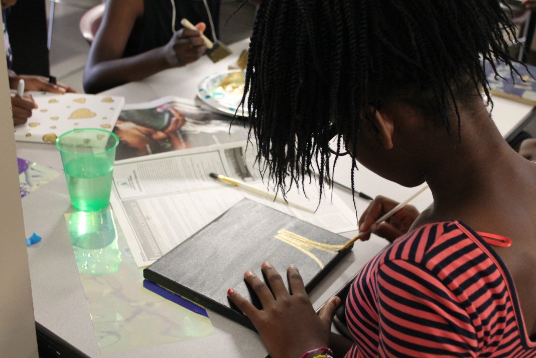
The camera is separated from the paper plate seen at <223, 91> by 68.0 in.
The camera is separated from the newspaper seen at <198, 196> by 54.7 in.
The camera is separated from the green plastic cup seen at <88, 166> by 51.9 in.
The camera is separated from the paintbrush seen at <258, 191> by 55.3 in.
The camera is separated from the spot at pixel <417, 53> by 38.3 in.
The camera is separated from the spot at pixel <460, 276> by 38.1 in.
